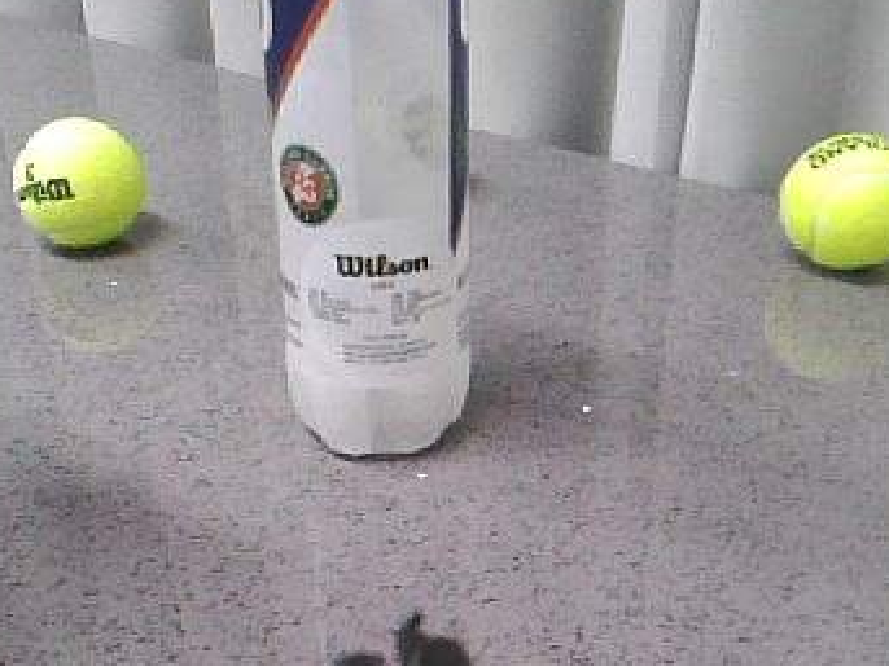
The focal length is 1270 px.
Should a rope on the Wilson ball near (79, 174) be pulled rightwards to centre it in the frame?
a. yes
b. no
a.

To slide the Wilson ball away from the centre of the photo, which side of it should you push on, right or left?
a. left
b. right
b.

